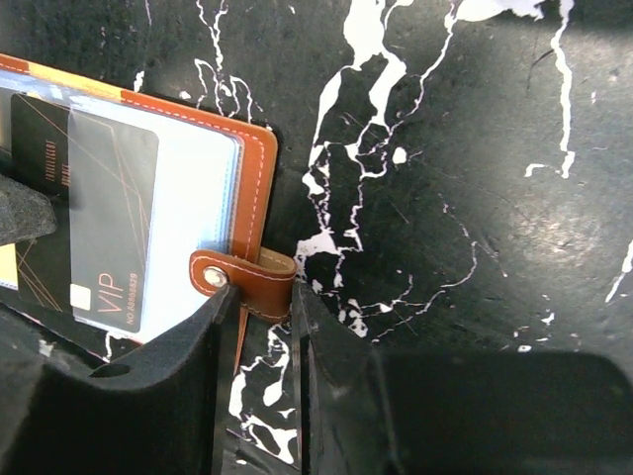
the spot at pixel (604,278) depth from viewpoint (m): 0.125
the spot at pixel (338,91) range from camera (m): 0.125
more distant: the spot at pixel (341,235) or the spot at pixel (222,386): spot at pixel (341,235)
the spot at pixel (21,70) distance from viewpoint (m): 0.149
the spot at pixel (46,141) depth estimate (m): 0.149
the spot at pixel (95,220) z-depth (m): 0.158
estimated 3D distance, the spot at pixel (338,91) to the spot at pixel (341,235) (m): 0.045
